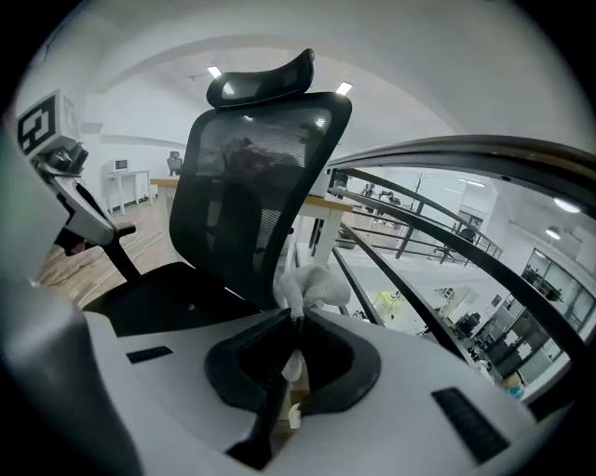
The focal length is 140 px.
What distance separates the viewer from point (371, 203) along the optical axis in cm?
54.1

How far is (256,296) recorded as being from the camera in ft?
1.04

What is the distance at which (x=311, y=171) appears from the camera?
0.24 m

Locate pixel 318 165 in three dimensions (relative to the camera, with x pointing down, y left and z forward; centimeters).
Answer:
(-13.2, -3.6, 23.3)

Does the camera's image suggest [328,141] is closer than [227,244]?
Yes

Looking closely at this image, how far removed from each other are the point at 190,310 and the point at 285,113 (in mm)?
554

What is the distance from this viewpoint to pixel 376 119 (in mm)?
2923

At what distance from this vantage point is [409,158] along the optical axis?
32.7 cm

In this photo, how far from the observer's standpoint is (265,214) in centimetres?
27.7

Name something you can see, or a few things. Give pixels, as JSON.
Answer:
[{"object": "cloth", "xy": [312, 287]}]

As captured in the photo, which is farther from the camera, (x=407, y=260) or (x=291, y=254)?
(x=407, y=260)

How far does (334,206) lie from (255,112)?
0.37m

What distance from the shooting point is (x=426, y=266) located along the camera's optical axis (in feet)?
5.80

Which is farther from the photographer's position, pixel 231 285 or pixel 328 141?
pixel 231 285

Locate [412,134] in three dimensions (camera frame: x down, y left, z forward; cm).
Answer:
(-301.0, -321.6, 278.3)

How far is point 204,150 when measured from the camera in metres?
0.34

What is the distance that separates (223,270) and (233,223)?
13.4 cm

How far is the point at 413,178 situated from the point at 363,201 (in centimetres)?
449.5
